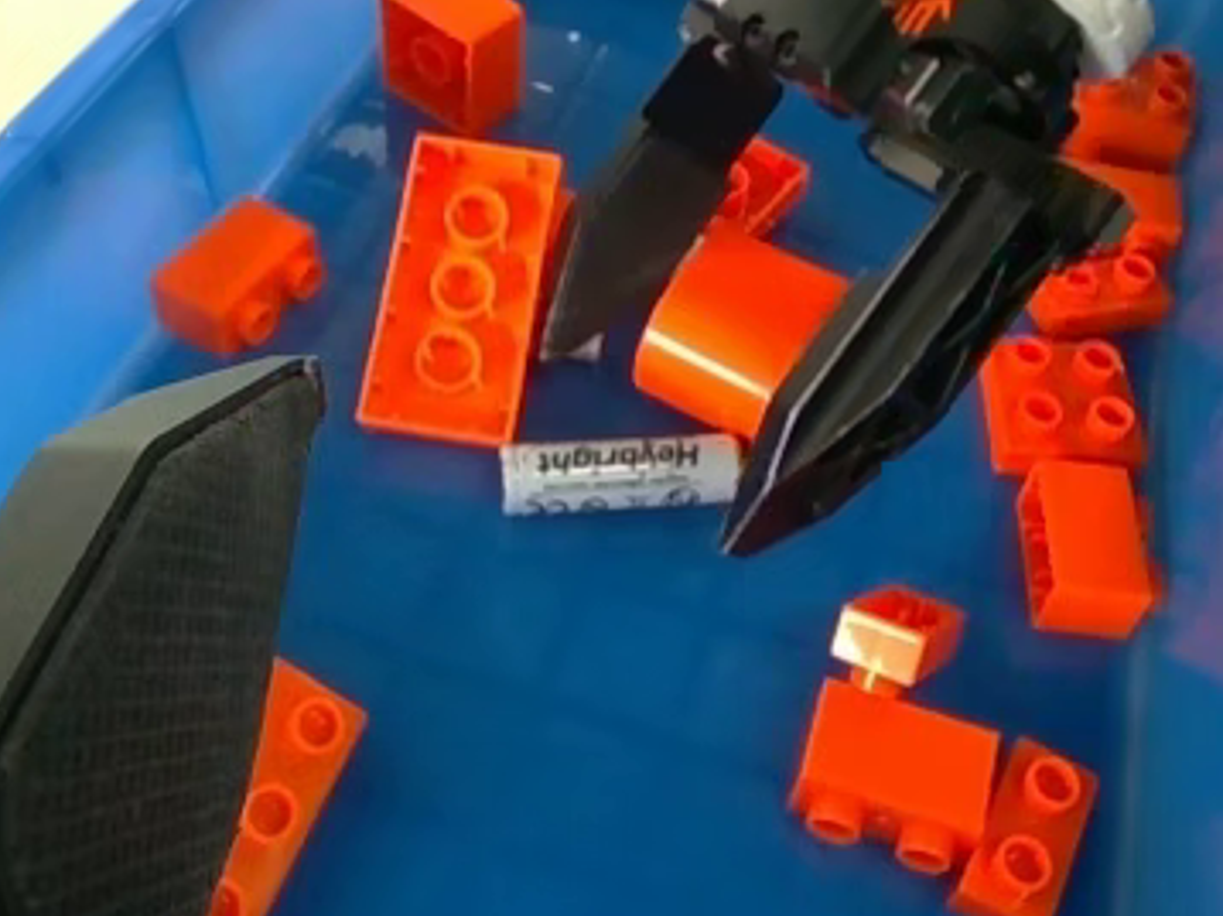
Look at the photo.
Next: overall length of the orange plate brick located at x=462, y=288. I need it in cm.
6 cm
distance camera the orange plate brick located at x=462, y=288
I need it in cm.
26 cm
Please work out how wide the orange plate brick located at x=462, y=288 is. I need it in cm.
3 cm
